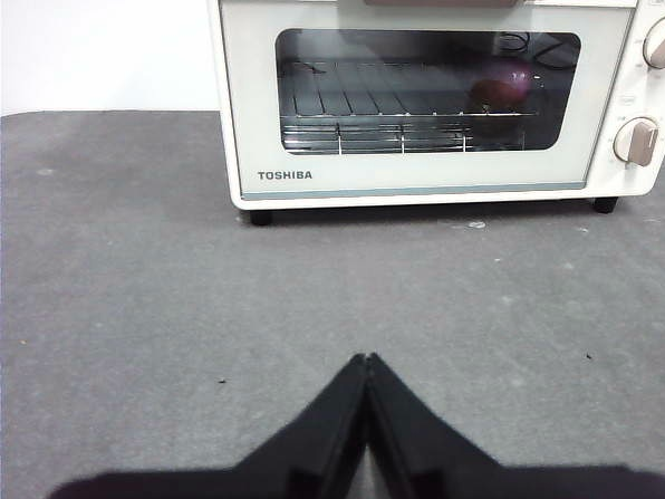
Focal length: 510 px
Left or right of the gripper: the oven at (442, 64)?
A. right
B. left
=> A
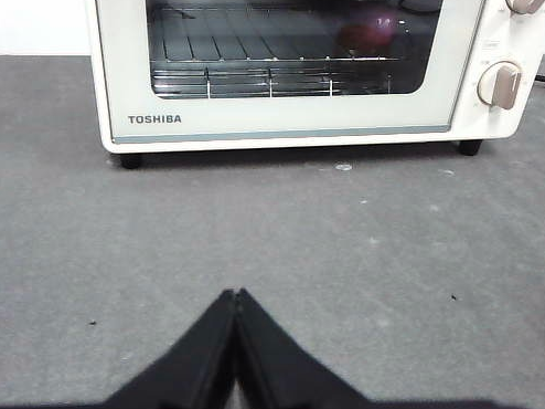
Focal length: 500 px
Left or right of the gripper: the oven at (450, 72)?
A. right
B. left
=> A
